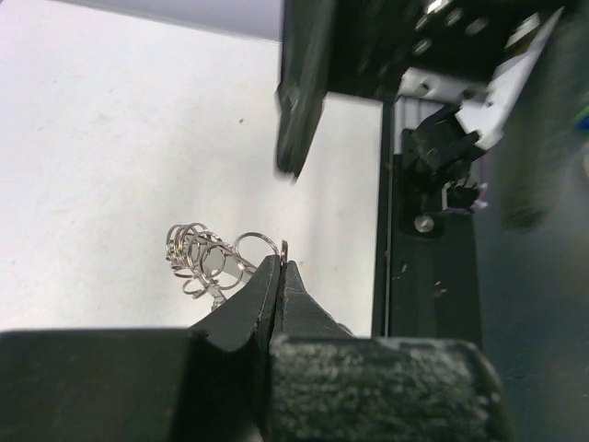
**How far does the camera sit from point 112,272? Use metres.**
Maybe 0.482 metres.

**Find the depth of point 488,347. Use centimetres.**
The camera is 50.7 centimetres from point 488,347.

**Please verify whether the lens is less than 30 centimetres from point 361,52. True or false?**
True.

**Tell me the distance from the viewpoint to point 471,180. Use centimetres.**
Roughly 60.8 centimetres from the viewpoint.

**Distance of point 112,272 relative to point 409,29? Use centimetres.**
roughly 46.0 centimetres

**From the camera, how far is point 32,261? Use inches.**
Close to 18.6 inches.

